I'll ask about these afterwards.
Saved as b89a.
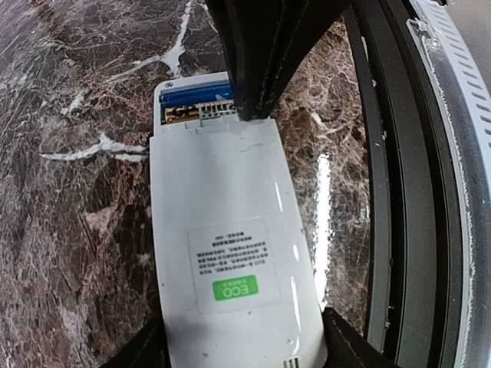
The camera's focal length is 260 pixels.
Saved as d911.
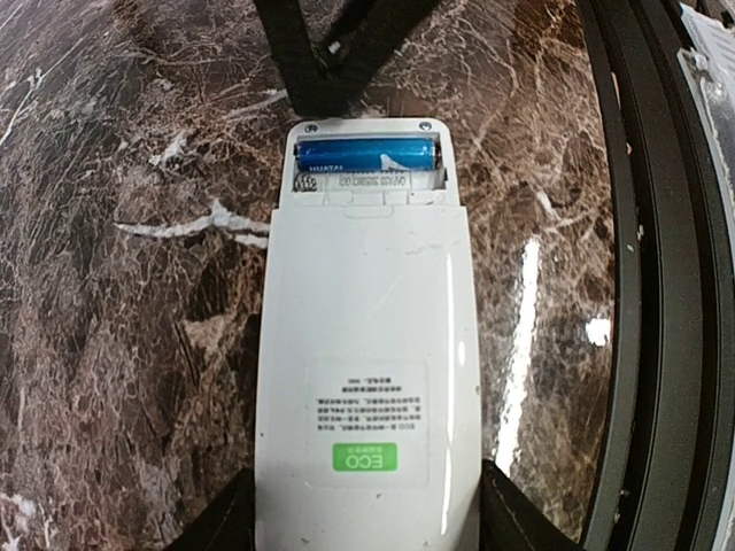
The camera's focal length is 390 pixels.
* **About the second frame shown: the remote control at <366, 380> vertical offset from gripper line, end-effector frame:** Up: 2.8 centimeters.
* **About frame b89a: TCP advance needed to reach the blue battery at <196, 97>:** 6.0 centimeters.
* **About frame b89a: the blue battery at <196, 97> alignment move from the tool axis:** Left: 2.3 centimeters; up: 7.7 centimeters.
